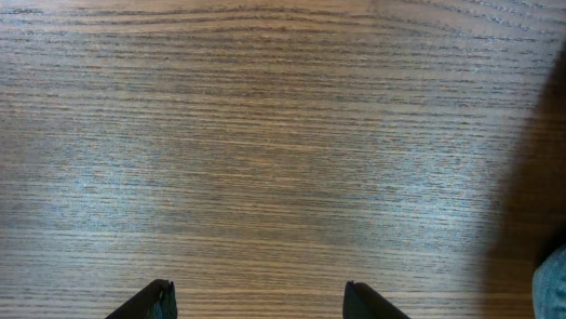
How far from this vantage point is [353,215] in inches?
5.96

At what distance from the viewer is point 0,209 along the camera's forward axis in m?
0.140

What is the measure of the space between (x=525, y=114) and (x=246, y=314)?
15.1cm

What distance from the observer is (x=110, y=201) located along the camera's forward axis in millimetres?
142

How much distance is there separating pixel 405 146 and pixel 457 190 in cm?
3.2

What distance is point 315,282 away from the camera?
0.169 m

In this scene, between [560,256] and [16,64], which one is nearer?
[16,64]

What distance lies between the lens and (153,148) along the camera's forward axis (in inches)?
5.18

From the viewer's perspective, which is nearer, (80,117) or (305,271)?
(80,117)

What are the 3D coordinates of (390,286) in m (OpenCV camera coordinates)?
(0.052, 0.062, 0.172)

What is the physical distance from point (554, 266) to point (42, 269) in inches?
9.00

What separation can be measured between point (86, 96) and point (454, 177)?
144 mm

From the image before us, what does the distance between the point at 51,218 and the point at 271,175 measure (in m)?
0.098

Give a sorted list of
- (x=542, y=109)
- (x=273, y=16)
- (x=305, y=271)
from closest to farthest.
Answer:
(x=273, y=16) → (x=542, y=109) → (x=305, y=271)

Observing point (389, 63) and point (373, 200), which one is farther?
point (373, 200)

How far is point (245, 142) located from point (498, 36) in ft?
0.301

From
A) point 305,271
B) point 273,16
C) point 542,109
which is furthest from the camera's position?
point 305,271

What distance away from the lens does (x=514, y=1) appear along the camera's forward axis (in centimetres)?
11.5

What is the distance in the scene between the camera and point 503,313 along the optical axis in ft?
0.609

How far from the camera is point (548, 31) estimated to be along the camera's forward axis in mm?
120

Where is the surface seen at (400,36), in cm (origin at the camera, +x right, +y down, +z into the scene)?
(3.8, -4.0, 11.8)

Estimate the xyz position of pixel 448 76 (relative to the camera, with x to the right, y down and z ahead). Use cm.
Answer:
(5.7, -2.9, 12.5)

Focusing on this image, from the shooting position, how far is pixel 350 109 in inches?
5.07
